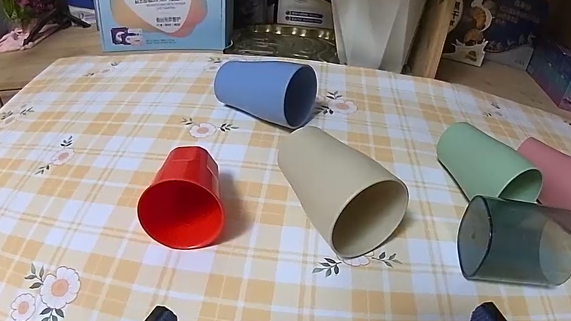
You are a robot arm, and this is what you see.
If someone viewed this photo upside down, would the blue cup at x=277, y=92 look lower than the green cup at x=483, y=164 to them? yes
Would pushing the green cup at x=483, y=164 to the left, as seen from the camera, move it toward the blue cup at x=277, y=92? yes
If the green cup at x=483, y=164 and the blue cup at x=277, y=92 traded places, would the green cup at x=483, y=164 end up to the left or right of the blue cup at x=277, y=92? left
